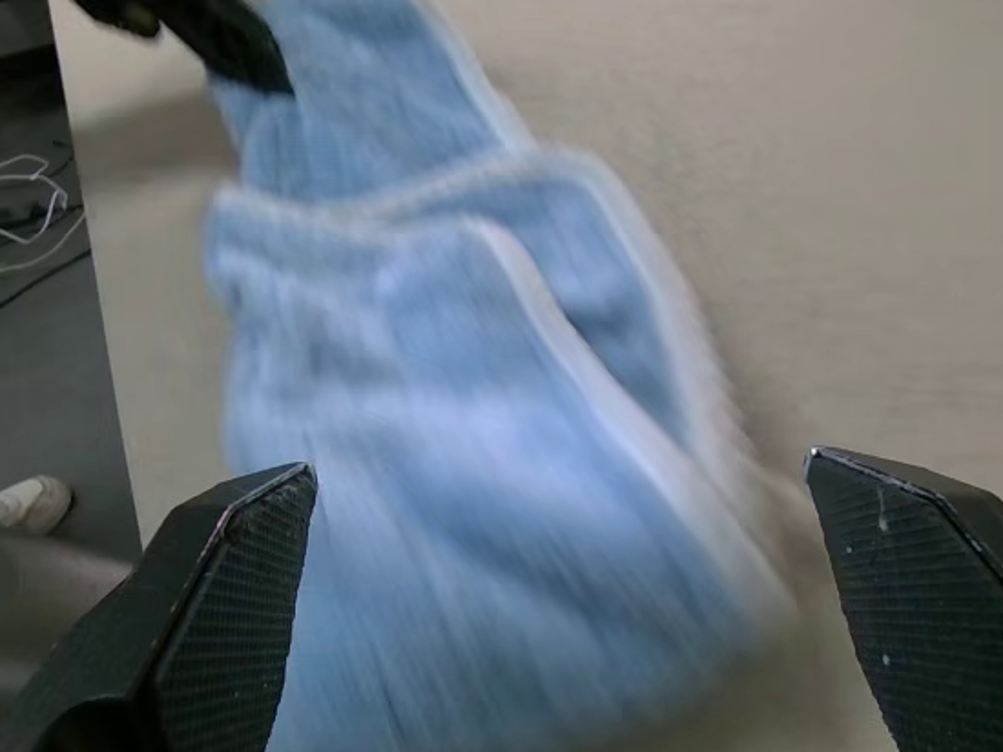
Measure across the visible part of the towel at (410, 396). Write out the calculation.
Actual size ≈ 13.4 cm
Edge pixels: (227, 417), (717, 363)
Size in pixels = √((717 - 227)² + (417 - 363)²) = 493 px
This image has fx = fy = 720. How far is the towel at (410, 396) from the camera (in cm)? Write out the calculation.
Depth = focal length · actual size / size in pixels = 720 · 13.4 / 493 = 19.6 cm
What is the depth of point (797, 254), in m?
0.234
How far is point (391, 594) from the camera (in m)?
0.143
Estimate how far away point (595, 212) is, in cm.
22.1
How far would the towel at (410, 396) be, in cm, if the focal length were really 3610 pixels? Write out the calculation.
Depth = focal length · actual size / size in pixels = 3610 · 13.4 / 493 = 98.1 cm
